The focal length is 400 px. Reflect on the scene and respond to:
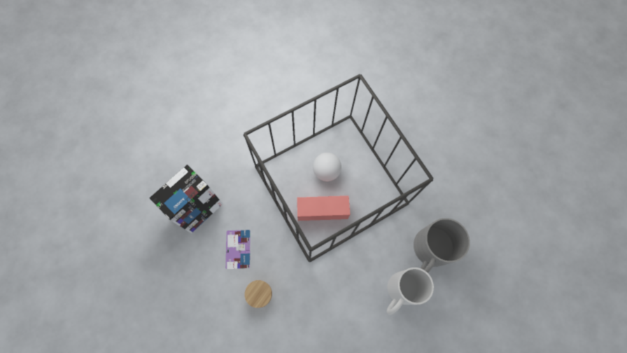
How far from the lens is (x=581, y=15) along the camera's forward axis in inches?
44.32

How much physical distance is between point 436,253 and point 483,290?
0.414 ft

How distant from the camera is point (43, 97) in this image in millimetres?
1018

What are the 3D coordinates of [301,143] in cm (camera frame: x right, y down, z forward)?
(-2.8, -8.1, 98.7)

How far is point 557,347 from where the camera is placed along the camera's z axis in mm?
863

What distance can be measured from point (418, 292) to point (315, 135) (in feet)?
1.417

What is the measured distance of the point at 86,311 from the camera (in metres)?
0.866

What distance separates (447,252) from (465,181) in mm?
182

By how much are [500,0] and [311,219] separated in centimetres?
82.2

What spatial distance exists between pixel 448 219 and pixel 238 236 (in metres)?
0.461

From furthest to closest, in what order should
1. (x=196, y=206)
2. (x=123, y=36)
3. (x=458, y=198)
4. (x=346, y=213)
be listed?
1. (x=123, y=36)
2. (x=458, y=198)
3. (x=346, y=213)
4. (x=196, y=206)

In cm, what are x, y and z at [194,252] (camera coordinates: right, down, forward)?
(-26.8, 17.0, 90.8)

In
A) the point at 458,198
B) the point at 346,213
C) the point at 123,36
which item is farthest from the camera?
the point at 123,36

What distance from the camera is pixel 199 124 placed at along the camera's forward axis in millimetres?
1003

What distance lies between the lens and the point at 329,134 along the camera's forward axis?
1002 mm

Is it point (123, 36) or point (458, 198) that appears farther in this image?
point (123, 36)

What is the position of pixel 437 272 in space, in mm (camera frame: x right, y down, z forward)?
(276, 215, 905)

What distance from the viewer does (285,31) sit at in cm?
109.0

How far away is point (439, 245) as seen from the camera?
920 millimetres

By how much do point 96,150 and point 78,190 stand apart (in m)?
0.102

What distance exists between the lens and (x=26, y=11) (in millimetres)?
1094
